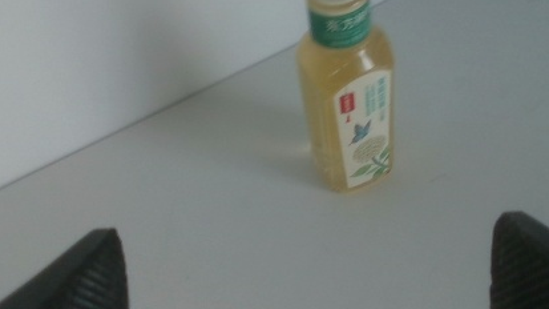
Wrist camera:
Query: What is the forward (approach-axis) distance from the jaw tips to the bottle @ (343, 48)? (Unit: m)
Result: about 0.271 meters
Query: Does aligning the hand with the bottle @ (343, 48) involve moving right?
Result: yes
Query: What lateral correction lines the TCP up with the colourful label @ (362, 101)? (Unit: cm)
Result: 4.1 centimeters right
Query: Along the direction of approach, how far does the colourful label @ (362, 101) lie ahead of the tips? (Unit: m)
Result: about 0.286 meters
